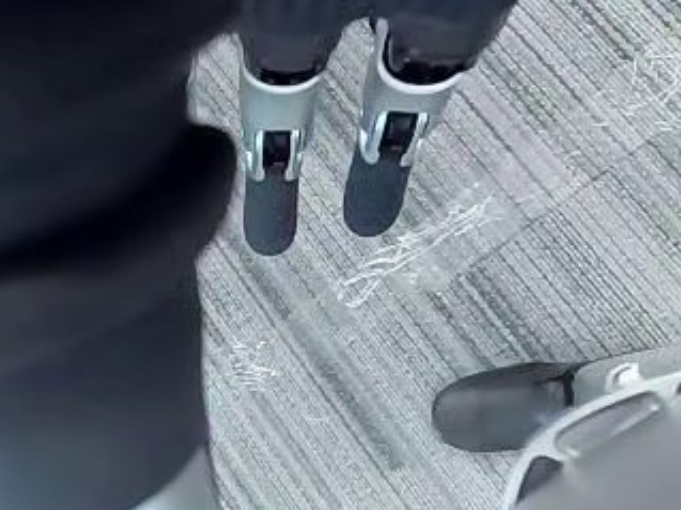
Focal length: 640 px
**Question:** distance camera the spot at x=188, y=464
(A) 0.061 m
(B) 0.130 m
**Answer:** A

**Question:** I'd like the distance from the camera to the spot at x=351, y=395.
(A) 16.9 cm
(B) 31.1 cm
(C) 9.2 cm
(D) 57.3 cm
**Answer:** D

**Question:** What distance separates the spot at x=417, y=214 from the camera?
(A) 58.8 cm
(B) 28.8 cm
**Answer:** A

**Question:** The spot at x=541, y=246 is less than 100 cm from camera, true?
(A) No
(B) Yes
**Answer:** B

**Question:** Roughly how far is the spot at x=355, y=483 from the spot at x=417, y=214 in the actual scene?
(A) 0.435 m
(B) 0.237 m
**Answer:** B

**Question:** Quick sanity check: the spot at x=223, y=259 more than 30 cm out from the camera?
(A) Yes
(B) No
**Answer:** A

